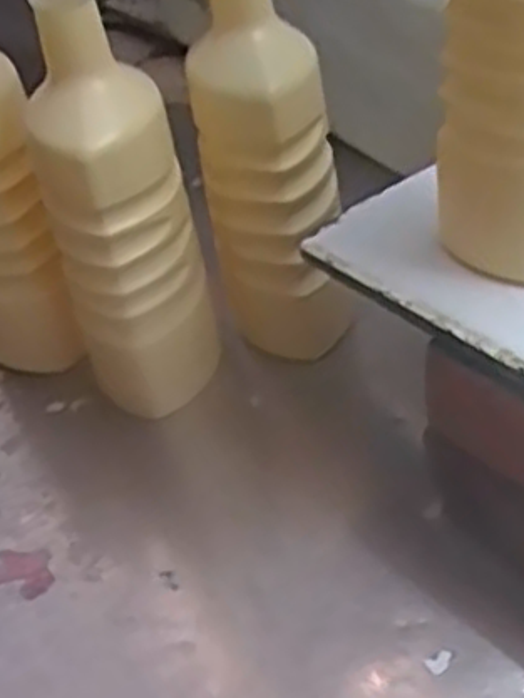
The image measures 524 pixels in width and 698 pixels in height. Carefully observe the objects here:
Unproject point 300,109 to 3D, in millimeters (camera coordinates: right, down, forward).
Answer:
(20, -122, 541)

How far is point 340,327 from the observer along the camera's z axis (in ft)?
2.035

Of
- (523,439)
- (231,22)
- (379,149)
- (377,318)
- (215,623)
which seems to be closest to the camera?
(523,439)

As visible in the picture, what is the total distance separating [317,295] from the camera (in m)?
0.598

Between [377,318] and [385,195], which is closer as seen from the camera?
[385,195]

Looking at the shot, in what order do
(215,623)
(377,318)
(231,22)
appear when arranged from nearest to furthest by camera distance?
(215,623), (231,22), (377,318)

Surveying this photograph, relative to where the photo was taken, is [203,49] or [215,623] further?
[203,49]

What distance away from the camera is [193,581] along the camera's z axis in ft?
1.658

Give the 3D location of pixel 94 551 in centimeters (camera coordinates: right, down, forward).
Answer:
(-8.5, 10.3, 53.4)

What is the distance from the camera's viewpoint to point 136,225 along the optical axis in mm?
530

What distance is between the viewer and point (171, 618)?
1.609 ft

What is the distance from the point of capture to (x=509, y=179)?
0.427 meters

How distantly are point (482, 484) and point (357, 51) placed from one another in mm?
300

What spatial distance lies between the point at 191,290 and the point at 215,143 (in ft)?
0.264

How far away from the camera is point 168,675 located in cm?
46.5

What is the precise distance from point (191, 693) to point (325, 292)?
243 millimetres

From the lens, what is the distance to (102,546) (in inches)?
21.15

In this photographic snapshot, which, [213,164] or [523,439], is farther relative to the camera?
[213,164]

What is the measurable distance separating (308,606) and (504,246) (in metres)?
0.190

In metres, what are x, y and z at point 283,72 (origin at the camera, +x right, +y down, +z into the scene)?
(0.012, -0.140, 0.540)

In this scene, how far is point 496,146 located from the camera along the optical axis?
41.9 cm

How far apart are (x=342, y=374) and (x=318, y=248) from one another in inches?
5.21

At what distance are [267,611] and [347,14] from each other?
34.5 cm
